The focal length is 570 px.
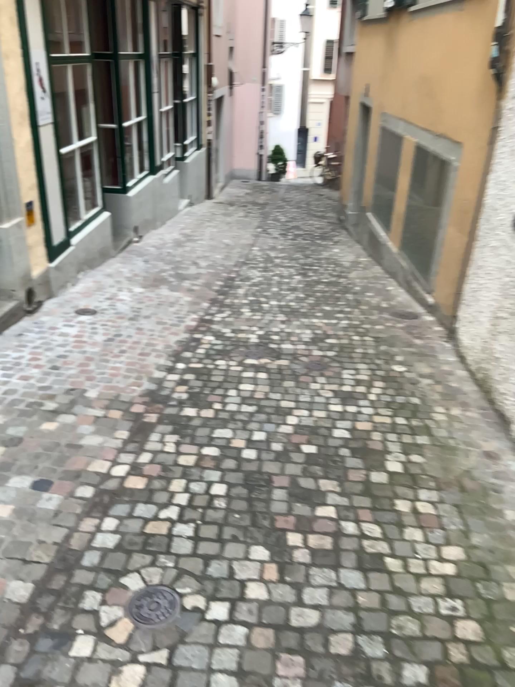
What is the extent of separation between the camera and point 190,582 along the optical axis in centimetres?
209

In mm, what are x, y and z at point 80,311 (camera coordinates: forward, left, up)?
(4664, 1428, 200)

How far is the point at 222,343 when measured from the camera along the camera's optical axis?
170 inches

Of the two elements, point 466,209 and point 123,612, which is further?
point 466,209

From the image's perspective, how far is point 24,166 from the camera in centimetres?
433

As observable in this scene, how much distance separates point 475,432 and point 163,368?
1973mm

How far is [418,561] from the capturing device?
7.34 feet

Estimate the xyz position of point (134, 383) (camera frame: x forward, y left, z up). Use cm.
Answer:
(359, 76, -30)

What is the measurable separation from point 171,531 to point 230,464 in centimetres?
56

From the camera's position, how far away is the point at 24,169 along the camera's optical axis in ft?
14.2

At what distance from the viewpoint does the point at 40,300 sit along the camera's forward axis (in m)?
4.64

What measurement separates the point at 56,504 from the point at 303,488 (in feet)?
3.58

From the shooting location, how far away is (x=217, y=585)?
2082 millimetres

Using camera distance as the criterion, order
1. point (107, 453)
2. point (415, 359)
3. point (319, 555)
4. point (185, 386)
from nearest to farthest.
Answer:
1. point (319, 555)
2. point (107, 453)
3. point (185, 386)
4. point (415, 359)

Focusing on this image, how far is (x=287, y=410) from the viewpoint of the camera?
133 inches

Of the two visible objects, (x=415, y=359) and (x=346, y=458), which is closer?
(x=346, y=458)

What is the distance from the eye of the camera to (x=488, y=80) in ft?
12.9

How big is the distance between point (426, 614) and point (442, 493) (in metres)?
0.76

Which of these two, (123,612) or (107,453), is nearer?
(123,612)

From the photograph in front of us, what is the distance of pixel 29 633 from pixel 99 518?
0.59 metres

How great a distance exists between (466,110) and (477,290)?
1337 millimetres

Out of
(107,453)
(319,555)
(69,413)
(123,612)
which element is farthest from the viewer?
(69,413)

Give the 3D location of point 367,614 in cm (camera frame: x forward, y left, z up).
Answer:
(198, -38, -96)
